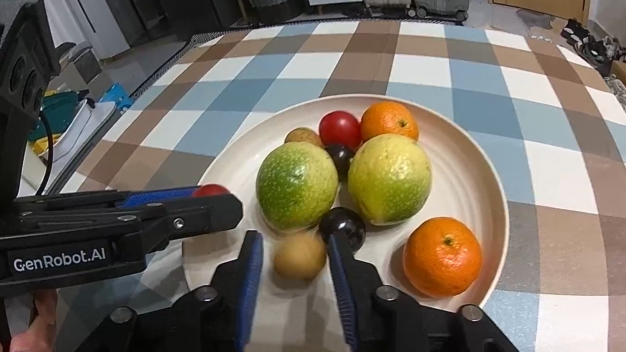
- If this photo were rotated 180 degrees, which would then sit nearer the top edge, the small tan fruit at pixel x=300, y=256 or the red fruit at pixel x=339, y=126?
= the small tan fruit
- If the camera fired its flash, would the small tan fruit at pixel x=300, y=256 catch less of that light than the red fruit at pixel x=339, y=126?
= no
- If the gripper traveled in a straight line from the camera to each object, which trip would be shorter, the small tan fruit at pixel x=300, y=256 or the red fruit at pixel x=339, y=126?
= the small tan fruit
